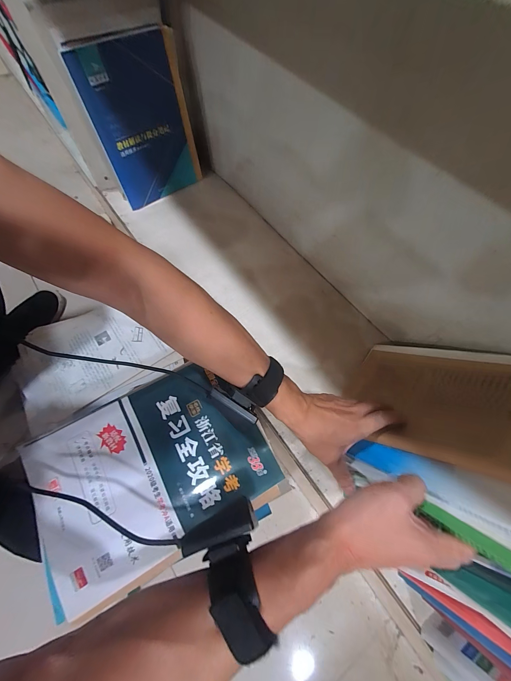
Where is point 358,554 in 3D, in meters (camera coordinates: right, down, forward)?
(0.081, 0.170, 0.215)

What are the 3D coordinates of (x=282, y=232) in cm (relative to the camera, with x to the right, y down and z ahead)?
(6.5, -27.0, 67.0)

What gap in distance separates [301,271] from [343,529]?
51.0 centimetres

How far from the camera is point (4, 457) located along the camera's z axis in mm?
528

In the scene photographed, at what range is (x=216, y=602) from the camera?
7.47 inches

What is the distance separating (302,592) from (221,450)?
0.192m

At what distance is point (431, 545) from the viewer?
218 mm

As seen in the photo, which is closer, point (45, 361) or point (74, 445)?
point (74, 445)

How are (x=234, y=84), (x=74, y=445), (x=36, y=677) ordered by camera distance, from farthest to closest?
(x=234, y=84) > (x=74, y=445) > (x=36, y=677)

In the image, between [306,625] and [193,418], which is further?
[306,625]

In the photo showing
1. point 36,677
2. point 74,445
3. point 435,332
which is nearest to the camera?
point 36,677

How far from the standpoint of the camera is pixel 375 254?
0.485m

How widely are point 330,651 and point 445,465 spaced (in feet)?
1.388

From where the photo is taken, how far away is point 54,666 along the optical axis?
18.0 centimetres

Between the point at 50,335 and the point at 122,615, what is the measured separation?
1.833 ft

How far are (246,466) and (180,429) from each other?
106 millimetres

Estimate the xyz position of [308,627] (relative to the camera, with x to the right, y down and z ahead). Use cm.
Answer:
(8.9, 49.5, 46.1)

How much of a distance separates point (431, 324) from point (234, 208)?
0.529 metres

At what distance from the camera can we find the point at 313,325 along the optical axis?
0.570 meters

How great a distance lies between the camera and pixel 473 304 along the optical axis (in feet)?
1.273

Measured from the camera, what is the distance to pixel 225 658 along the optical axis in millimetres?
184

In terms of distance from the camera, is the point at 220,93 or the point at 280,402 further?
the point at 220,93

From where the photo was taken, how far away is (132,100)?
1.828 feet
